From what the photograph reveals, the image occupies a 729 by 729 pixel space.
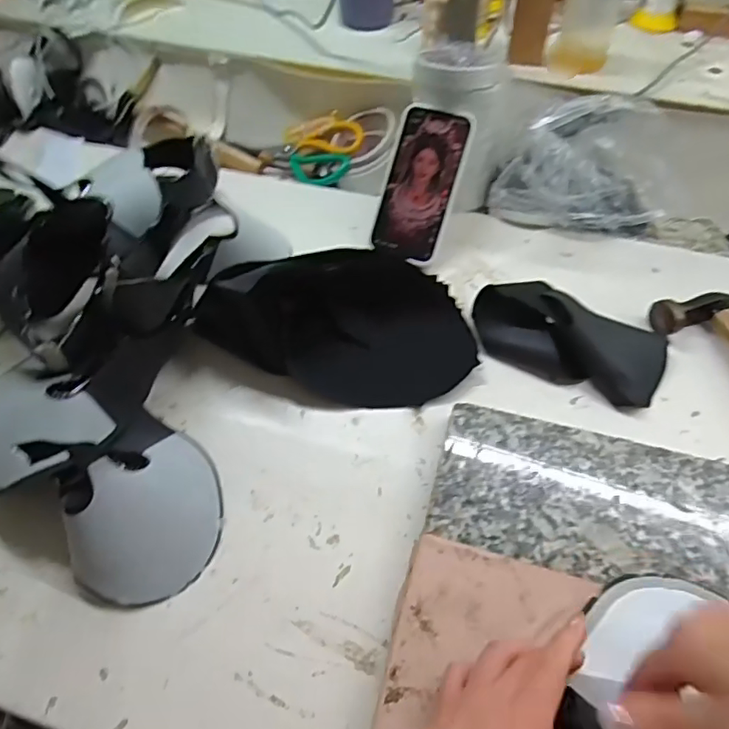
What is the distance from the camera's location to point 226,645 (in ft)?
1.335

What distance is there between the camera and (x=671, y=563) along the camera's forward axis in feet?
1.347

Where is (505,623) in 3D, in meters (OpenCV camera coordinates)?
(0.096, 0.176, 0.388)

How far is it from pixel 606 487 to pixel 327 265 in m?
0.308

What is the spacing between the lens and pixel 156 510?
44.0 centimetres

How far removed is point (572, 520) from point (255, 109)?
0.691 meters

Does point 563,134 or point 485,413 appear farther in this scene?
point 563,134

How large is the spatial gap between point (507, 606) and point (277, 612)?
167 mm

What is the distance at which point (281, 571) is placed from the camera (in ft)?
1.442

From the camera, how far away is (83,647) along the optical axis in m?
0.406

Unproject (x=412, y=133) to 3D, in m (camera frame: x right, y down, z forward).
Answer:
(0.052, -0.254, 0.627)

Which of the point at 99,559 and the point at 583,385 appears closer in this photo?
the point at 99,559

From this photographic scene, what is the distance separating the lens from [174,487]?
454 millimetres

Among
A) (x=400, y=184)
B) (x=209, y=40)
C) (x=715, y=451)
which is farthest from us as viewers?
(x=209, y=40)

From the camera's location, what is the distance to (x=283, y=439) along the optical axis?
50.8 cm

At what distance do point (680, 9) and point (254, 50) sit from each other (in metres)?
0.579

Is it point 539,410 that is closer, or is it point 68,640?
point 68,640

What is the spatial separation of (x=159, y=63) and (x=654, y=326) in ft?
2.485

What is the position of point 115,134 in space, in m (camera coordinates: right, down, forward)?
(-0.360, -0.333, 0.824)

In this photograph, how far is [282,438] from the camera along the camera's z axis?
1.670 ft

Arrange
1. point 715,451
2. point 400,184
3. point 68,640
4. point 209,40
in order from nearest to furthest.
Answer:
1. point 68,640
2. point 715,451
3. point 400,184
4. point 209,40

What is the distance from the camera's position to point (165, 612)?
421 mm

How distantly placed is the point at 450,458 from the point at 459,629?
0.130 m
